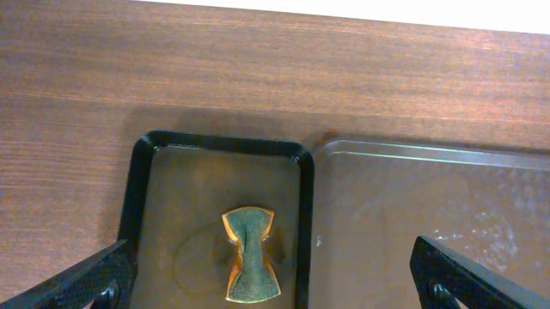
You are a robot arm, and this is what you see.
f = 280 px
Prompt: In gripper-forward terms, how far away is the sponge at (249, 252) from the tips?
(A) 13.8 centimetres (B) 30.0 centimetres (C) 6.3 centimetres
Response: (A)

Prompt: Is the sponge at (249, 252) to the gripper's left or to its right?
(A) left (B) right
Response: (A)

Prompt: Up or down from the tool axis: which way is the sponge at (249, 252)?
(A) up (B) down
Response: (B)

